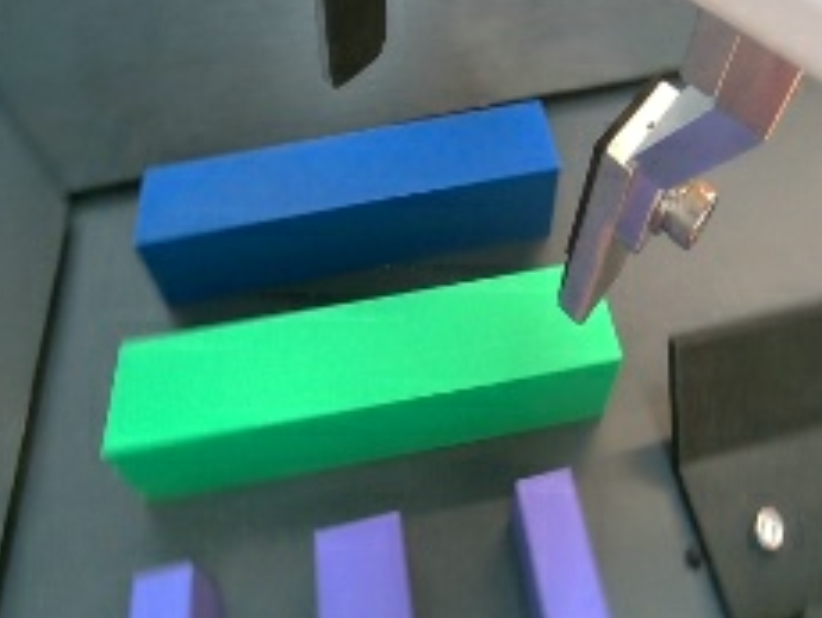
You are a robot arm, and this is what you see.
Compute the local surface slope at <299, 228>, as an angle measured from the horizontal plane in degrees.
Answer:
around 90 deg
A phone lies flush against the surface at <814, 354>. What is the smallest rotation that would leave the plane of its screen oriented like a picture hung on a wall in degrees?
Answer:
around 39 deg
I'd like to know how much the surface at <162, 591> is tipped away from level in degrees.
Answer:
around 1 deg
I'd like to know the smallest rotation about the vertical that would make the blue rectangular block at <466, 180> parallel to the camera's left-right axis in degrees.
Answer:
around 7 deg
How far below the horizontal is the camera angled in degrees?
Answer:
around 57 deg
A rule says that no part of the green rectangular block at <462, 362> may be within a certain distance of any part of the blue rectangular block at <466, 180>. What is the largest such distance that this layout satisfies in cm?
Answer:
around 3.8 centimeters
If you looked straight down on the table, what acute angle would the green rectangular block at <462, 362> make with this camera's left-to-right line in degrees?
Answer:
around 7 deg
